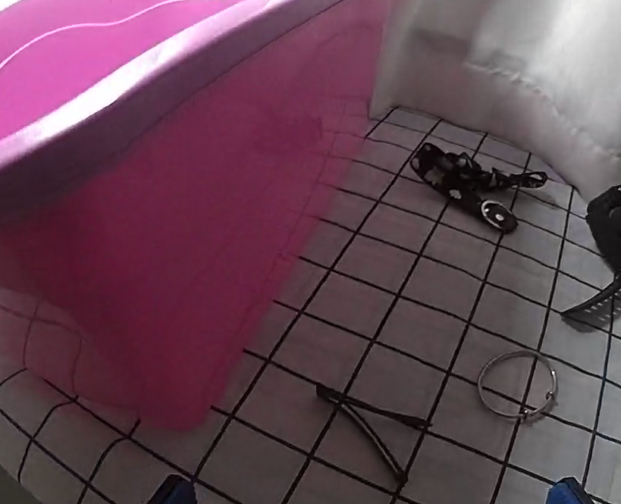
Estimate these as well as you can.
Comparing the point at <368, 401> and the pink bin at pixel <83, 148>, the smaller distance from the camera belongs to the pink bin at pixel <83, 148>.
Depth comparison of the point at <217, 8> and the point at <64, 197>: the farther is the point at <217, 8>.
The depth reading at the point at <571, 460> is twenty centimetres.
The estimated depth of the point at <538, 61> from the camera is thirty-six centimetres.
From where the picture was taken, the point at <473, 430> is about twenty-two centimetres away.
